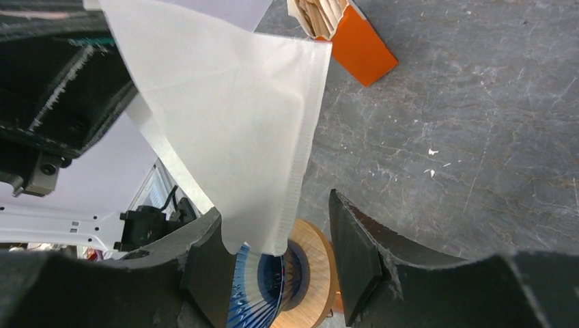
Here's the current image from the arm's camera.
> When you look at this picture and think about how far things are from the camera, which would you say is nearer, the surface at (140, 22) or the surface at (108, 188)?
The surface at (140, 22)
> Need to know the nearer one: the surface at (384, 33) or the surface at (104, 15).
The surface at (104, 15)
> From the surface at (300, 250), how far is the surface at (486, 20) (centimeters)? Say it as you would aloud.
Thirty-four centimetres
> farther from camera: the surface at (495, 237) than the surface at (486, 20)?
No
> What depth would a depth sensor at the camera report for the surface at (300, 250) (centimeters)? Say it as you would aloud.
Twenty-five centimetres
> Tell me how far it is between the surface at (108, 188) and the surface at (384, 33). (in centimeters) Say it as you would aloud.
Seventy-seven centimetres
